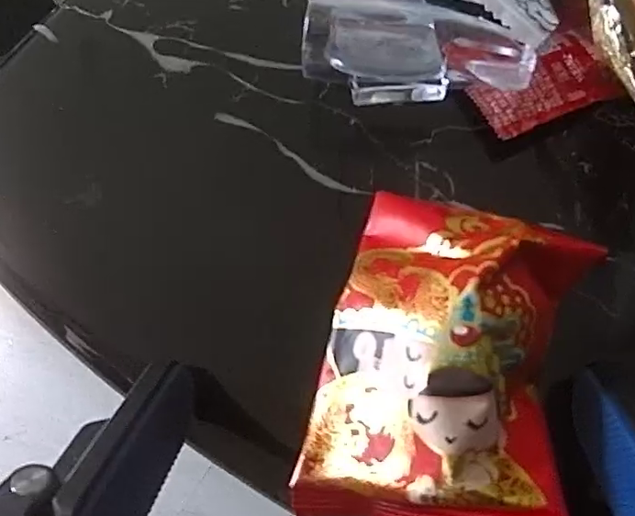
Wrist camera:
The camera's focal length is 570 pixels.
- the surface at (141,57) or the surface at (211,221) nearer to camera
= surface at (211,221)
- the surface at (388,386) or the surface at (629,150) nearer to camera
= surface at (388,386)
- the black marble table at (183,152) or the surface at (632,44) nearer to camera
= surface at (632,44)
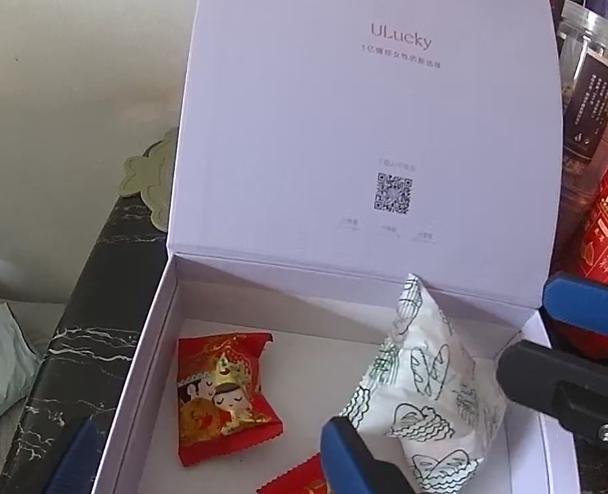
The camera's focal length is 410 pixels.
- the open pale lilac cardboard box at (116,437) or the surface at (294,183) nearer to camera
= open pale lilac cardboard box at (116,437)
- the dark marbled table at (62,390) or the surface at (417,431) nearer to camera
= surface at (417,431)
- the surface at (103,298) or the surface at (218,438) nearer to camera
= surface at (218,438)
